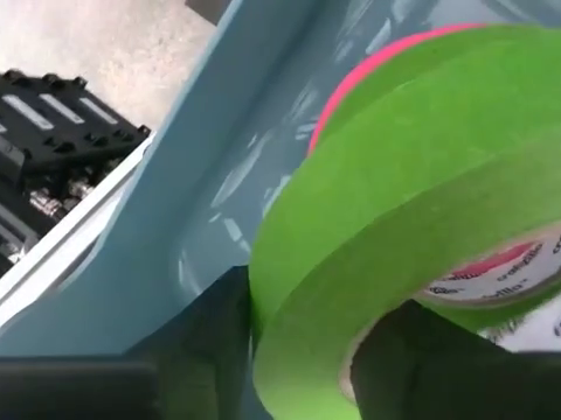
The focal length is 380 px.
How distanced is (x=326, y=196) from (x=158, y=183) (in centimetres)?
9.9

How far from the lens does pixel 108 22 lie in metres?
0.979

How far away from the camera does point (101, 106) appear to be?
0.387m

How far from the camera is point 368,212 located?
6.6 cm

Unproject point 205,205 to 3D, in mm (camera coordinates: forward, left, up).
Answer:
(212, 43, 2)

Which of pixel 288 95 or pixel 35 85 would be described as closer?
pixel 288 95

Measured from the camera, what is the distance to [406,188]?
0.210 ft

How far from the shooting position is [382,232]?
66 mm

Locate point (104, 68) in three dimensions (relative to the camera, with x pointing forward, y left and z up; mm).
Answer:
(1013, 485, 391)

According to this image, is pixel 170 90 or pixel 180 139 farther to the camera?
pixel 170 90

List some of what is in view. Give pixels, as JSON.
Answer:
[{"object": "green tape ring", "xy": [437, 175]}, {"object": "red-pink ring", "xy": [379, 58]}]

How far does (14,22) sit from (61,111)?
1.001 m

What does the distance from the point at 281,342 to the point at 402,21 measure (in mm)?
154

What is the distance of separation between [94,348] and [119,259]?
0.040m

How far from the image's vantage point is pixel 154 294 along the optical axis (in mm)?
206

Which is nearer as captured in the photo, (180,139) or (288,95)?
(180,139)

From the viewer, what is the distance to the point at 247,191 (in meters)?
0.209

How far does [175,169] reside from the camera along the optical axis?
15.8 cm
